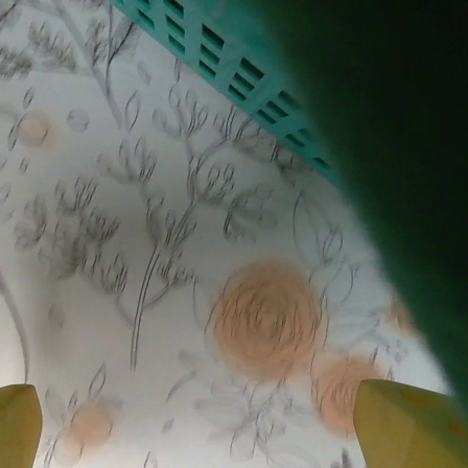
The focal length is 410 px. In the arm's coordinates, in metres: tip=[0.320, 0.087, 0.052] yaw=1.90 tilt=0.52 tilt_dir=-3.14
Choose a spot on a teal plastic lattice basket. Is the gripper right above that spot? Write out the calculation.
Teal plastic lattice basket: pixel (217, 37)
Going straight down, the gripper lands at: (175, 362)
Error right in the picture ≈ 0.007 m
Error up in the picture ≈ 0.088 m
Picture right, in the arm's axes = (cos(yaw), sin(yaw)) = (cos(1.90), sin(1.90)) = (-0.323, 0.946)
Picture up, in the arm's axes = (-sin(yaw), cos(yaw)) = (-0.946, -0.323)
Move = error right * picture right + error up * picture up = 0.007 * (-0.323, 0.946) + 0.088 * (-0.946, -0.323) = (-0.086, -0.022) m
Target = tip + move = (0.320, 0.087) + (-0.086, -0.022) = (0.234, 0.065) m
Distance to move = sqrt((-0.086)^2 + (-0.022)^2) = 0.089 m
Lined up (within 0.02 m)? 0.089 >= 0.02, so no
